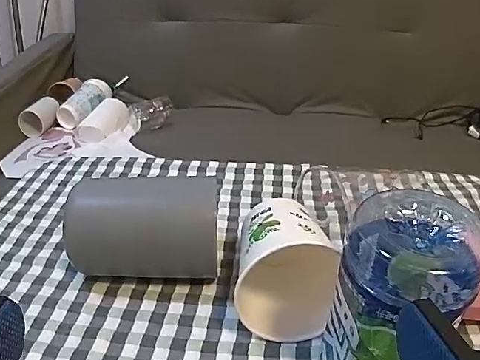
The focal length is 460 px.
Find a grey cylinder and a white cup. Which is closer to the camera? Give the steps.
Grey cylinder: pixel (154, 228), depth ≈ 28.1 cm
White cup: pixel (109, 117), depth ≈ 101.0 cm
Comparison: 28.1 < 101.0
Closer: grey cylinder
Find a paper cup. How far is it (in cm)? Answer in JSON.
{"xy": [35, 117], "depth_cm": 102.2}
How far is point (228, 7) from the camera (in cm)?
109.9
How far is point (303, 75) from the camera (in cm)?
111.3
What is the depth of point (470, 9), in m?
0.995
